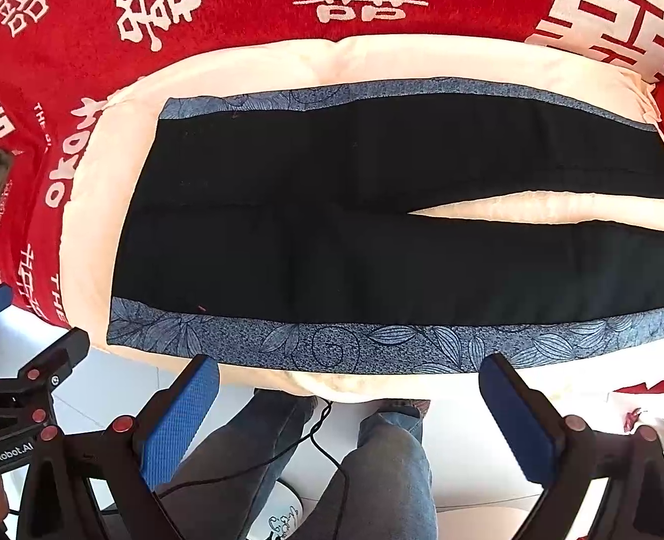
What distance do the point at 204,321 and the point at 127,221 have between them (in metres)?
0.196

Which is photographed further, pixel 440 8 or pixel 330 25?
pixel 330 25

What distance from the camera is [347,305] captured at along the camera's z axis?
32.3cm

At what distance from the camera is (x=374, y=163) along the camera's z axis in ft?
1.165

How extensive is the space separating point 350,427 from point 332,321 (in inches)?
24.48

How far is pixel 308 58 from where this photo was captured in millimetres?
404

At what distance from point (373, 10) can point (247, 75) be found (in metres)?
0.221

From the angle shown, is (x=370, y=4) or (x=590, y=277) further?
(x=370, y=4)

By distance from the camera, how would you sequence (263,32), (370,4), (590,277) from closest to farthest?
(590,277)
(370,4)
(263,32)

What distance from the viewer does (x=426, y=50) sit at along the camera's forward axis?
0.352 metres

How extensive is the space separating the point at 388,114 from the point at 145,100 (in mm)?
458

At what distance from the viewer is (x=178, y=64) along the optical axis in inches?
17.32

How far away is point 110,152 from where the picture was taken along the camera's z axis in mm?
440

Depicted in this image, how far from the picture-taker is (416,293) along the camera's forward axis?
306 millimetres

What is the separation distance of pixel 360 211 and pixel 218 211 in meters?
0.180

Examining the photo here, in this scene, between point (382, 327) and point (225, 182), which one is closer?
point (382, 327)

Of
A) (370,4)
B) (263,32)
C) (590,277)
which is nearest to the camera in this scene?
(590,277)

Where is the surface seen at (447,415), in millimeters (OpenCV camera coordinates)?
(319, 412, 760)

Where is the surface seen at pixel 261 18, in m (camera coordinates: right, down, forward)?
(-0.119, -0.395, 0.360)

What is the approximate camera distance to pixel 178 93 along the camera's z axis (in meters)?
0.433

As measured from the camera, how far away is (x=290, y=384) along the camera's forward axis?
347 mm

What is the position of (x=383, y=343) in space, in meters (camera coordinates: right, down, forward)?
(0.052, 0.076, 0.311)

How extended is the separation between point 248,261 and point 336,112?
22.7 centimetres
